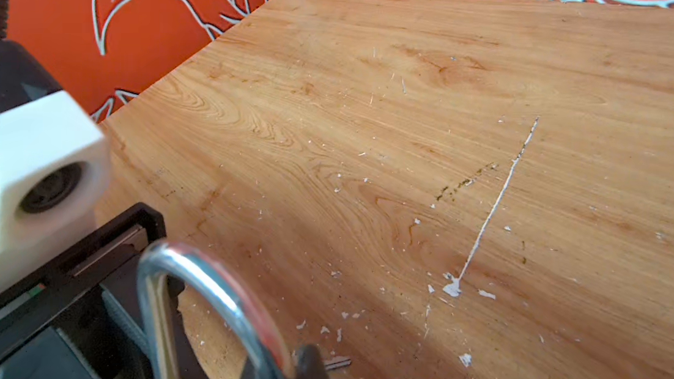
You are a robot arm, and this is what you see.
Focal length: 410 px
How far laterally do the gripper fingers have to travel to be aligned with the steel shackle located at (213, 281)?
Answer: 0.012 m left.
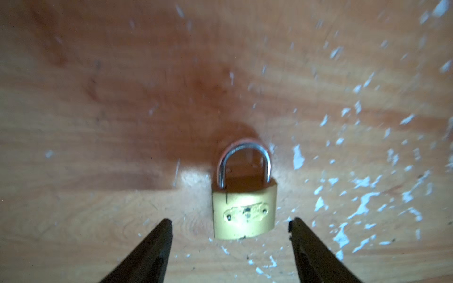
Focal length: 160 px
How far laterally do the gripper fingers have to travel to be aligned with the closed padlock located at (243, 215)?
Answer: 0.011 m right.
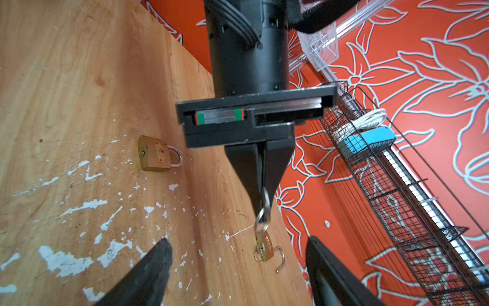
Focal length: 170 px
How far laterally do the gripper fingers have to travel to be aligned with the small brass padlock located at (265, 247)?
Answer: 0.066 m right.
